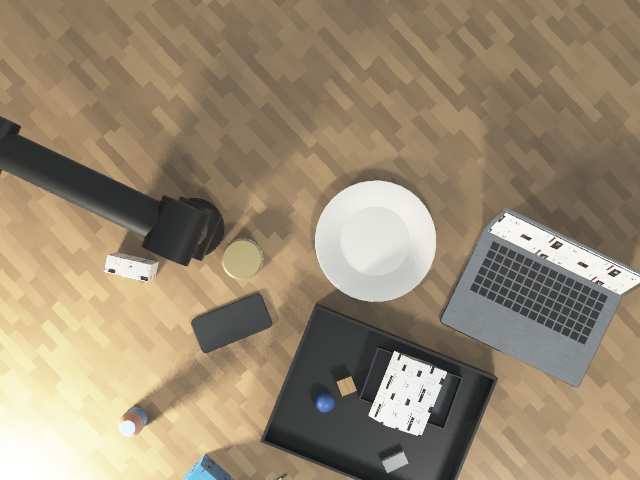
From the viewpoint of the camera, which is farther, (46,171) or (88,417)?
(88,417)

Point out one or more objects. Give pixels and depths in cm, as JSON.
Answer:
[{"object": "bottle", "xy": [132, 421], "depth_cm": 347.1}, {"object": "can", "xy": [242, 259], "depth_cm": 357.6}]

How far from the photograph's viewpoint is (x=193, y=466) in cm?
361.2

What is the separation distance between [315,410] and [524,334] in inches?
18.10

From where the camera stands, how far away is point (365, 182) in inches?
141.14

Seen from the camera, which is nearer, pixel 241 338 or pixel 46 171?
pixel 46 171

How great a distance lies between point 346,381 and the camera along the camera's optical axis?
3.581m

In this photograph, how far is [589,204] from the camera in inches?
142.04

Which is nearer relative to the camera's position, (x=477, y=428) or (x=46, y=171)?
(x=46, y=171)

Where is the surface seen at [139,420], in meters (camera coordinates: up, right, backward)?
(-0.363, -0.363, -3.504)

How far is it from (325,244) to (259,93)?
1.117 feet

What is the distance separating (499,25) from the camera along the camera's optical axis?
11.810 ft

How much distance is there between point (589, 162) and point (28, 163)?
1.167m

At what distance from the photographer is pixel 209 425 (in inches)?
142.47

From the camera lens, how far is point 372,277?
360.6cm

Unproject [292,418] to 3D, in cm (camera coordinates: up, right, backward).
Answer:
(-37.0, -5.7, -361.5)

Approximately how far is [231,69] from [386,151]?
1.188ft

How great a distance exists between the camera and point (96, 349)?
11.861 feet
